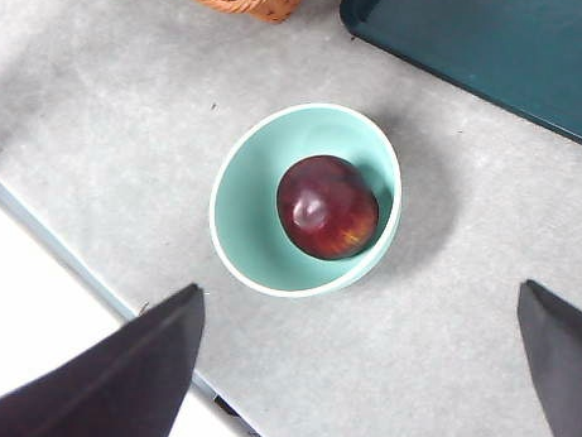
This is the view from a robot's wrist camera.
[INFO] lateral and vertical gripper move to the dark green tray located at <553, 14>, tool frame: right by 131 millimetres / up by 26 millimetres
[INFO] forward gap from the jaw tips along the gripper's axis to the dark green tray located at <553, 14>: 296 millimetres
